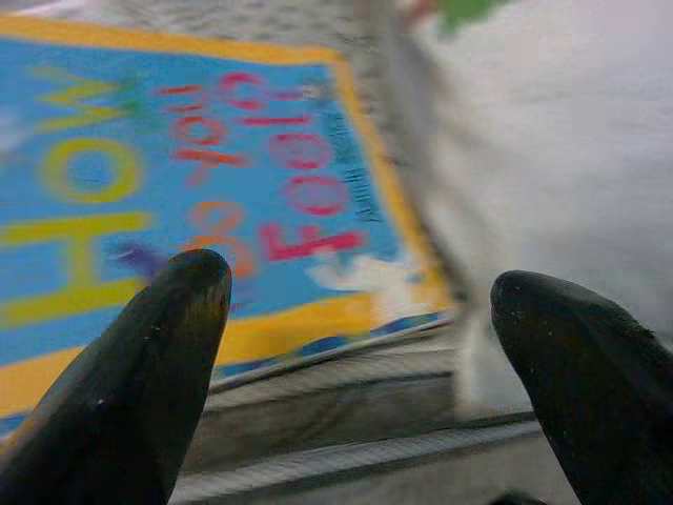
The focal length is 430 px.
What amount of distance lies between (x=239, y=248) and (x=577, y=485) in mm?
133

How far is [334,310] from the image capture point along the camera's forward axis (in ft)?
0.57

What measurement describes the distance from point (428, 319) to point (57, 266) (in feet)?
0.46

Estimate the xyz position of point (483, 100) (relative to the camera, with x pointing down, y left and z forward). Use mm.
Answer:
(-51, -49, 143)

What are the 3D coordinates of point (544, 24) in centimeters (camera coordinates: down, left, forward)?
(-7.2, -6.6, 13.4)

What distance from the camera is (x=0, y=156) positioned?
0.15 m

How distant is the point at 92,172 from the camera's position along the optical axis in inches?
6.42

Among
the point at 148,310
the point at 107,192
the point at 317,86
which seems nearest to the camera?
the point at 148,310

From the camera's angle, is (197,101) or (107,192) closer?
(107,192)

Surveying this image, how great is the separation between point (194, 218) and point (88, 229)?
0.04m

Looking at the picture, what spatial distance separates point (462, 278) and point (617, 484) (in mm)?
103

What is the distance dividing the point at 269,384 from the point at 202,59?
0.16m

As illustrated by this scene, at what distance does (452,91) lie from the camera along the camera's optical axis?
14.9 centimetres

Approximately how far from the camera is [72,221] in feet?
0.50

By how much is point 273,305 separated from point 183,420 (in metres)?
0.09

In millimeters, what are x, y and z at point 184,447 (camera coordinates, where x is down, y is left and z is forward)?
(36, 28, 78)

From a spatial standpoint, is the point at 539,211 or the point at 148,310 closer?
the point at 148,310

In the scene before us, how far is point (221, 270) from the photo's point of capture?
9.5cm

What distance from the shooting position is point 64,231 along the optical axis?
0.491 ft

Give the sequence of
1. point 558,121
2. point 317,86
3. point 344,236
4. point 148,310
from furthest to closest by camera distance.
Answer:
1. point 317,86
2. point 344,236
3. point 558,121
4. point 148,310

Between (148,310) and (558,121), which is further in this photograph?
(558,121)

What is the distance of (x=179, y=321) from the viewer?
70mm

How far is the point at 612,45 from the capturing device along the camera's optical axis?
0.420ft
